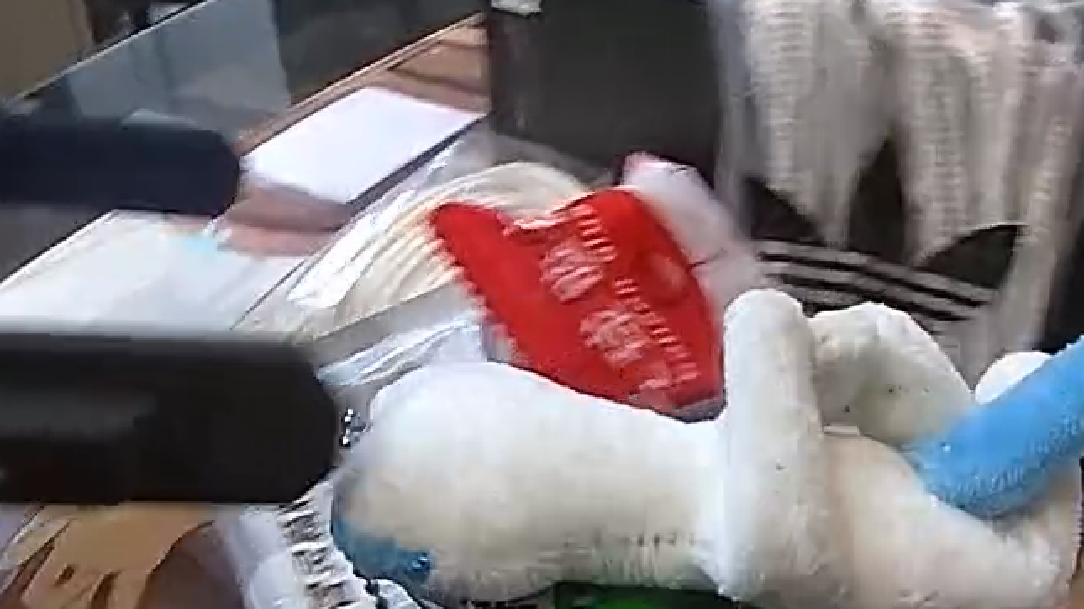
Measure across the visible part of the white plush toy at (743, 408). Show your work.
Real span: about 3.5 cm
Edge pixels: (723, 592), (757, 292)
Span in the image = sqrt((757 - 723)^2 + (592 - 292)^2) = 302 px
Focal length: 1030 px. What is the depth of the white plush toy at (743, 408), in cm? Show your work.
Depth = focal length * real span / span in the image = 1030 * 3.5 / 302 = 11.9 cm
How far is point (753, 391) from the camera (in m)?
0.12
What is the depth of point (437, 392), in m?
0.12
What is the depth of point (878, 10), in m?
0.14
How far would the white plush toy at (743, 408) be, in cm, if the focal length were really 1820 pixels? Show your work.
Depth = focal length * real span / span in the image = 1820 * 3.5 / 302 = 21.1 cm
